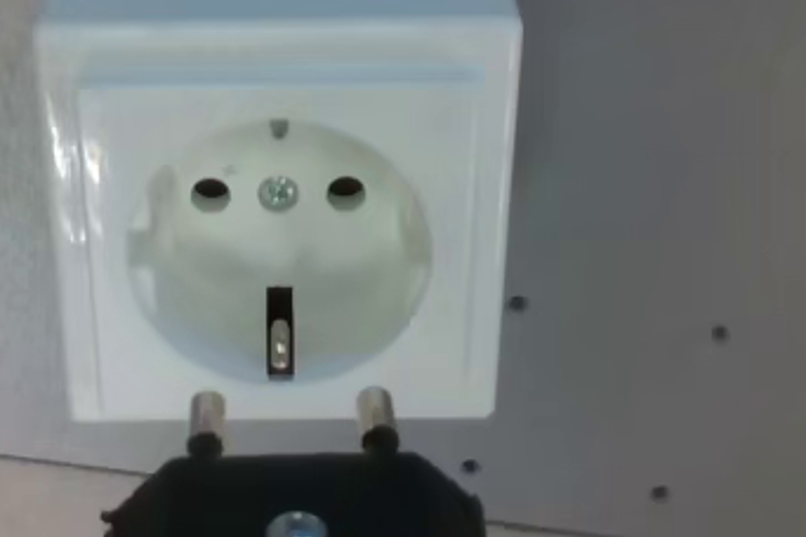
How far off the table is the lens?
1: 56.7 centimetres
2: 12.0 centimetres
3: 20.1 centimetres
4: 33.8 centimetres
3
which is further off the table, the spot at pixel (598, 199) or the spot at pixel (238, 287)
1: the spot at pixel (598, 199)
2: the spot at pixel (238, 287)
2
